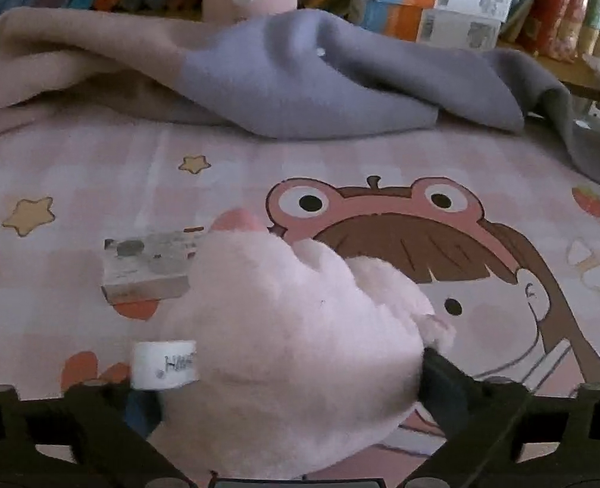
What is the depth value of point <292, 258>, in cm? Round it. Tell me briefly.
=> Around 12 centimeters.
Point <312, 433> — depth, in cm? Round it. Tell me briefly.
=> It's about 11 centimeters away.
does point <199, 137> sit closer to the lens than point <52, 174> does
=> No.
Out of point <191, 93> and point <536, 44>, which one is the farther away? Tell me briefly.
=> That would be point <536, 44>.
